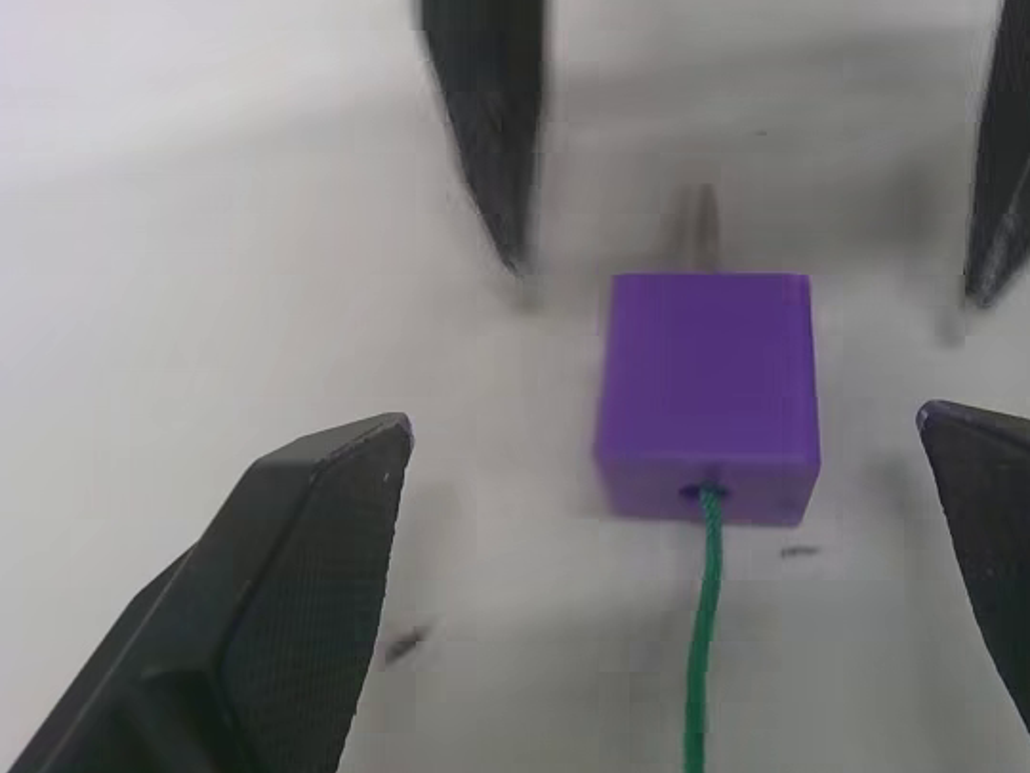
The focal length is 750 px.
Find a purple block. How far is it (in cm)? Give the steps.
Position in the image: (706, 403)
Endpoints: (601, 395), (814, 401)
Apparent span = sqrt((814 - 601)^2 + (401 - 395)^2) = 213 px
Real span ≈ 2.7 cm
Distance from the camera = focal length * real span / apparent span = 750 * 2.7 / 213 = 9.5 cm
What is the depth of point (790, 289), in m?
0.103
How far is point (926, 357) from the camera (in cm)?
11.8
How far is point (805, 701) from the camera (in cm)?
9.5
